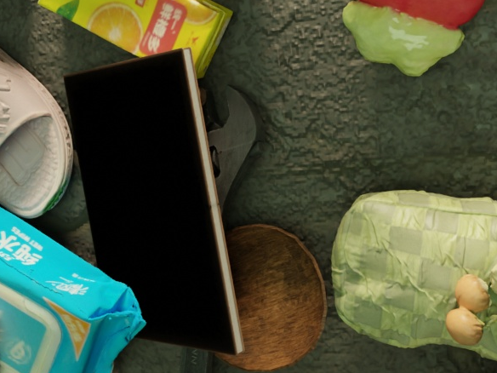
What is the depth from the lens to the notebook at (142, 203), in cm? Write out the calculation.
Edges: (126, 61), (177, 345)
True size across the line of sight ~ 21.2 cm
Size in the image = sqrt((177 - 126)**2 + (345 - 61)**2) = 289 px
Focal length ~ 780 px
Depth = focal length * true size / size in the image = 780 * 21.2 / 289 = 57.2 cm
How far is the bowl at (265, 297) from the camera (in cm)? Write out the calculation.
Edges: (269, 224), (269, 371)
True size across the line of sight ~ 10.6 cm
Size in the image = 371 - 224 = 147 px
Depth = focal length * true size / size in the image = 780 * 10.6 / 147 = 56.2 cm
